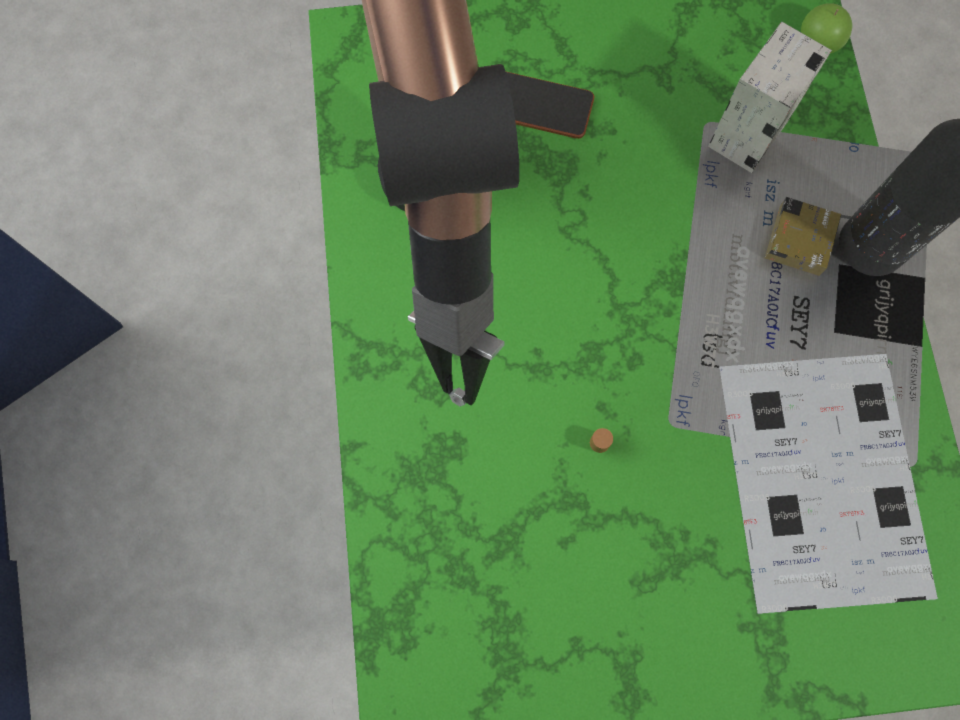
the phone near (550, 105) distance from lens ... 120.2 cm
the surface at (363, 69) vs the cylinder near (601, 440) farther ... the surface at (363, 69)
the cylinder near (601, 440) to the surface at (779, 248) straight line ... 33.9 cm
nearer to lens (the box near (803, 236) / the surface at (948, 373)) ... the box near (803, 236)
